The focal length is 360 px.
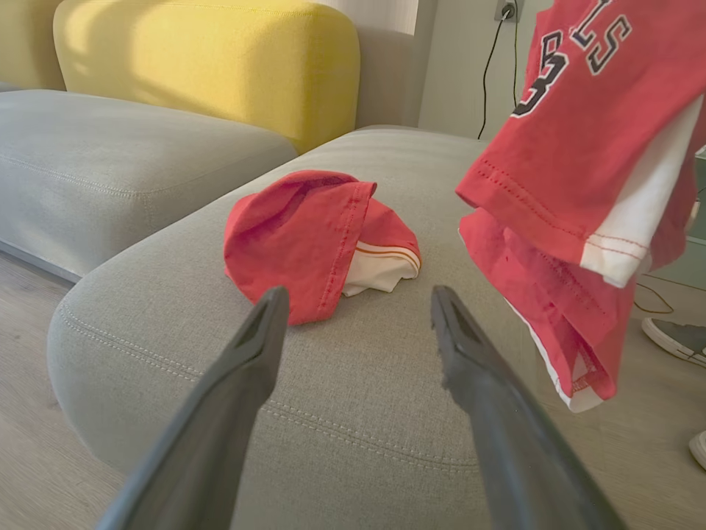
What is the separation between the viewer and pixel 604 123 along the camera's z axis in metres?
0.133

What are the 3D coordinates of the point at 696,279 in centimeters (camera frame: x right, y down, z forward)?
(118.6, 5.1, 115.4)

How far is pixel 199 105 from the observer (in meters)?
1.141

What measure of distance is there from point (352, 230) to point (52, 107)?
3.609 feet

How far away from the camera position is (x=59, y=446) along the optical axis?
0.590m

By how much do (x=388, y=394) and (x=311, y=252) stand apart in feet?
0.479

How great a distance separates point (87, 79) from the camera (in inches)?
50.76

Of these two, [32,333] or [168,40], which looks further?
[168,40]

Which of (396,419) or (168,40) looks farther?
(168,40)

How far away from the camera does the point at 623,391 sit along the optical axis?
0.768 metres

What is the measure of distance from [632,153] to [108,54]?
1.580m

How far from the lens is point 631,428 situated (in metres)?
0.693

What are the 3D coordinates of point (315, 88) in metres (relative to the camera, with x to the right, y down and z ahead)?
(-0.109, -0.502, 1.011)

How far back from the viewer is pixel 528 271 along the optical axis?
0.587 feet

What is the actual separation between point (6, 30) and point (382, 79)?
1.465 meters

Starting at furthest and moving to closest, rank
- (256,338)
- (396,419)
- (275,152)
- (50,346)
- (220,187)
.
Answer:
(275,152) → (220,187) → (50,346) → (396,419) → (256,338)

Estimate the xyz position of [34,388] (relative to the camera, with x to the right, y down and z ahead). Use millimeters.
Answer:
(-592, 230, 674)

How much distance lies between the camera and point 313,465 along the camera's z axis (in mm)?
304

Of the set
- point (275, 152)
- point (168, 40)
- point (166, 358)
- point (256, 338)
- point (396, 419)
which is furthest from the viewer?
point (168, 40)

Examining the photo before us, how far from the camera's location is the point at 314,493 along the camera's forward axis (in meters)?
0.308

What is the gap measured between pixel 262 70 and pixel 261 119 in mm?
135

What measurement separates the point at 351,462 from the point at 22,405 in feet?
2.263

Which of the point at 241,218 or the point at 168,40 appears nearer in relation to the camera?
the point at 241,218
